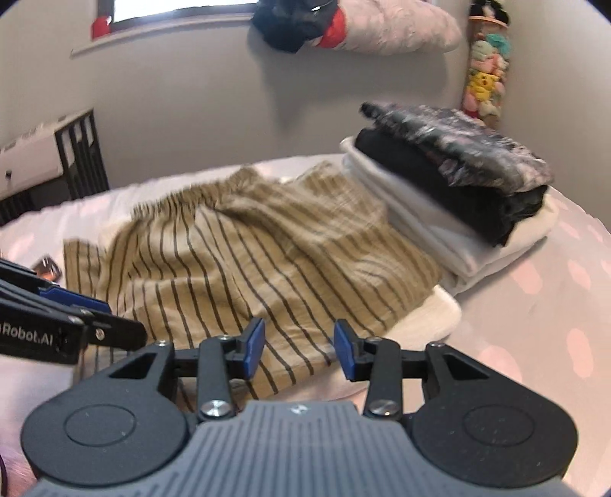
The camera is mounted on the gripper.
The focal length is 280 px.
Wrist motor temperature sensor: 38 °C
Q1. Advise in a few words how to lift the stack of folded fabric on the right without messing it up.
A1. Support it from underneath, keeping it level.

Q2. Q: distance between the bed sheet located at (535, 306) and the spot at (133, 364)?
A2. about 42.3 centimetres

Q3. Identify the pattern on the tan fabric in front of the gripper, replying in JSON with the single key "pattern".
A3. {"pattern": "dark stripes"}

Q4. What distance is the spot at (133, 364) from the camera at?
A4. about 7.3 centimetres

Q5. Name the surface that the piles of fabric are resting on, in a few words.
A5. A bed

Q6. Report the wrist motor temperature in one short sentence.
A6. The wrist motor temperature is 38 °C.

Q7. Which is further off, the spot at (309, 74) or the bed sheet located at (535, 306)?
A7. the spot at (309, 74)

